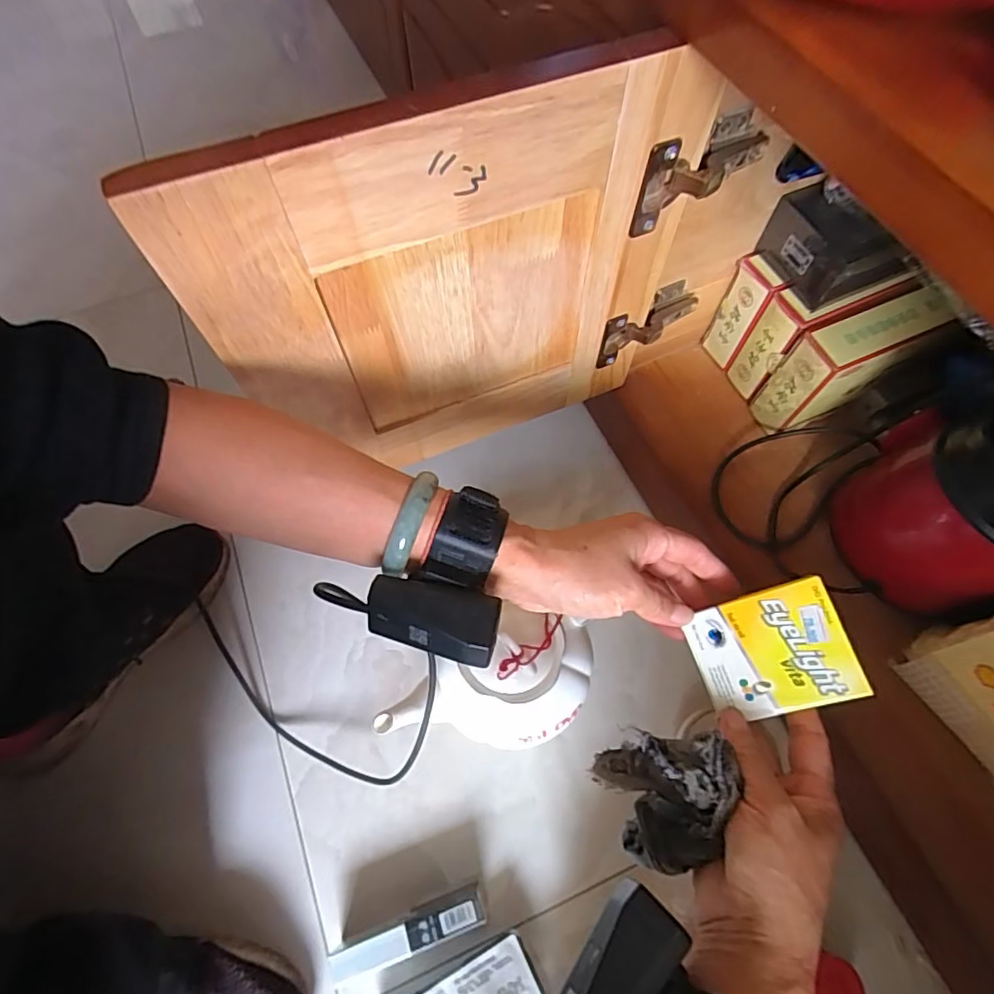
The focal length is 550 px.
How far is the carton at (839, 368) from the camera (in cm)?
47.0
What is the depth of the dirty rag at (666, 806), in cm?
30.9
